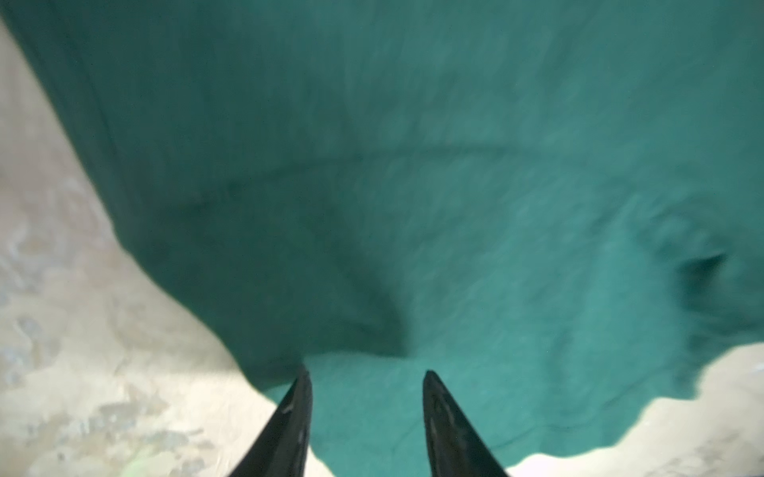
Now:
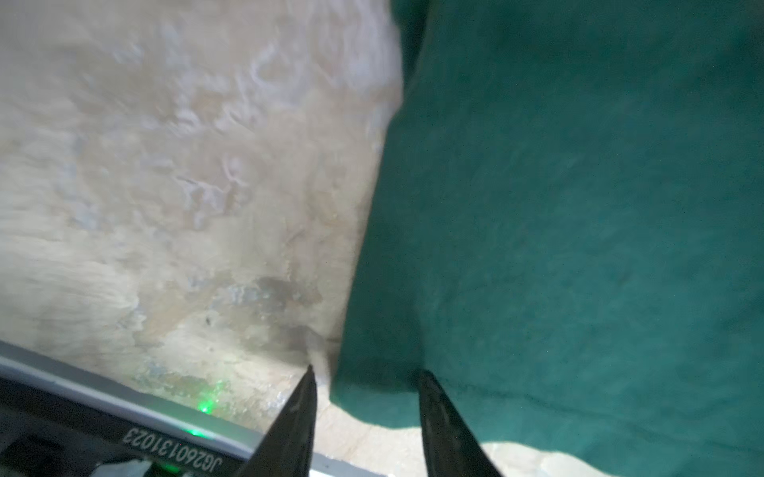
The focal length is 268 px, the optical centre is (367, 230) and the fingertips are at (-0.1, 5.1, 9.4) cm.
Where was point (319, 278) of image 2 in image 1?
[158, 390]
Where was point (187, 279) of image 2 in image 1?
[21, 430]
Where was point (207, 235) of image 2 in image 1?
[25, 388]
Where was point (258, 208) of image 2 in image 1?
[71, 354]
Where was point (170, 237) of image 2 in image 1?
out of view
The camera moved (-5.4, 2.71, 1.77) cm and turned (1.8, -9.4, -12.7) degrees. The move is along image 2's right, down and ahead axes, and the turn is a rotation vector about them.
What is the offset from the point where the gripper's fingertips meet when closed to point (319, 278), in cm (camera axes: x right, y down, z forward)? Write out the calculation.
Match in image 1: (158, 390)
Lens distortion: small
Without the rotation = (158, 390) rotated by (-1.8, 9.4, 12.7) degrees = (192, 342)
Shift in x = 192 - 319 = -127 px
Pixels from centre = 192 - 367 = -175 px
Depth = (focal length * move right - pixels from centre * move ahead) / shift = (268 * (-5.4) - (-175) * 1.77) / (-127) = (-1447.2 - (-309.75)) / (-127) = -1137.45 / (-127) = 9.0 cm
Right of the camera = (x - centre x) * depth / focal length = (319 - 367) * 9.0 / 268 = -1.6 cm
Down from the camera = (y - centre y) * depth / focal length = (278 - 230) * 9.0 / 268 = 1.6 cm
From the fingertips = (right, down, depth) - fingertips = (-1.6, 1.6, 9.0) - (-0.1, 5.1, 9.4) = (-1.5, -3.5, -0.4) cm
Would closing now pinch that exact spot? no
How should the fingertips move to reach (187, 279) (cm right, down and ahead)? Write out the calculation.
Match in image 1: (21, 430)
Lens distortion: small
Without the rotation = (21, 430) rotated by (-1.8, 9.4, 12.7) degrees = (86, 342)
Shift in x = 86 - 187 = -101 px
Pixels from centre = 86 - 367 = -281 px
Depth = (focal length * move right - pixels from centre * move ahead) / shift = (268 * (-5.4) - (-281) * 1.77) / (-101) = (-1447.2 - (-497.37)) / (-101) = -949.83 / (-101) = 9.4 cm
Right of the camera = (x - centre x) * depth / focal length = (187 - 367) * 9.4 / 268 = -6.3 cm
Down from the camera = (y - centre y) * depth / focal length = (279 - 230) * 9.4 / 268 = 1.7 cm
From the fingertips = (right, down, depth) - fingertips = (-6.3, 1.7, 9.4) - (-0.1, 5.1, 9.4) = (-6.2, -3.4, 0.0) cm
Would closing now pinch that exact spot? no
